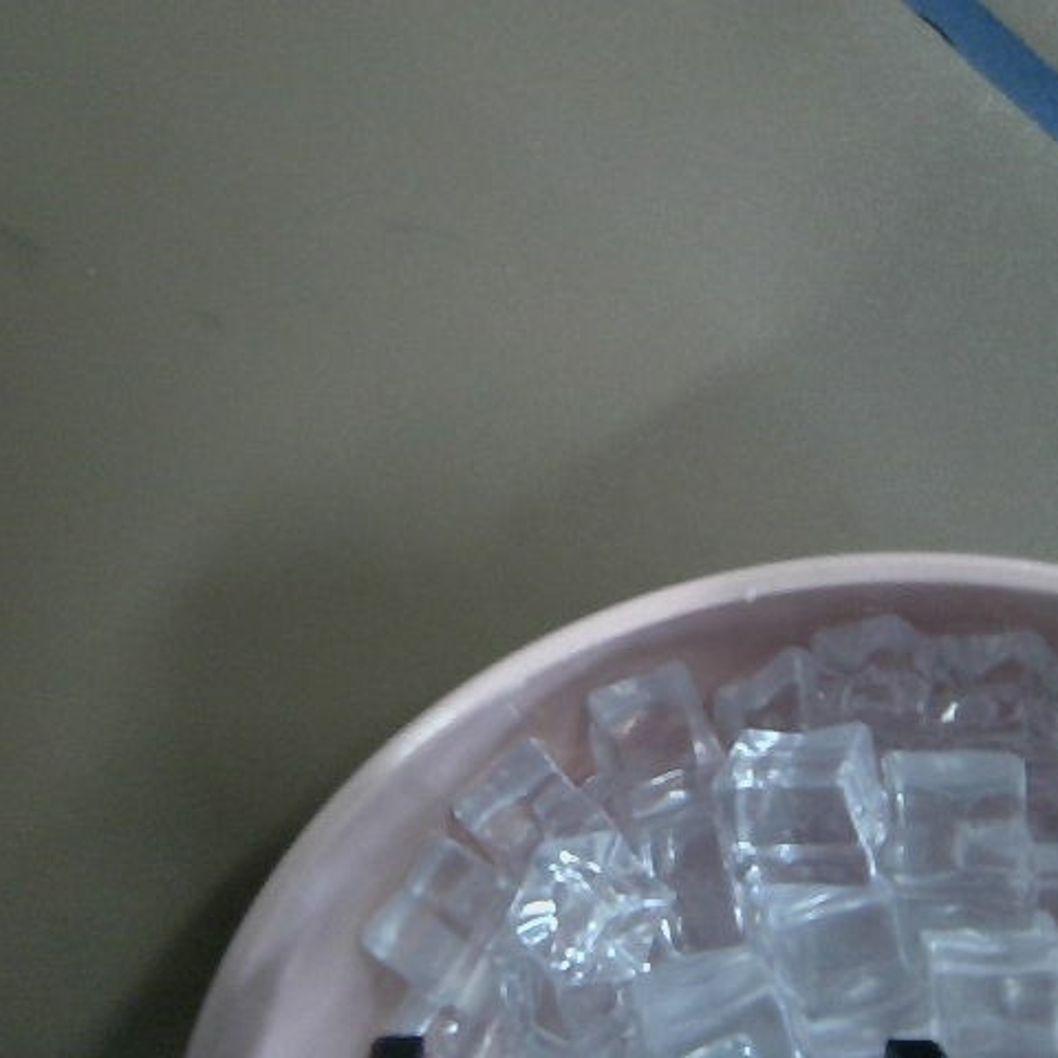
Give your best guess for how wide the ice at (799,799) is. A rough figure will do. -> Approximately 28 mm
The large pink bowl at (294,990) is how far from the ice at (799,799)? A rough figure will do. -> Approximately 88 mm
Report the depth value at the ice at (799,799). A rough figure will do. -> Approximately 173 mm
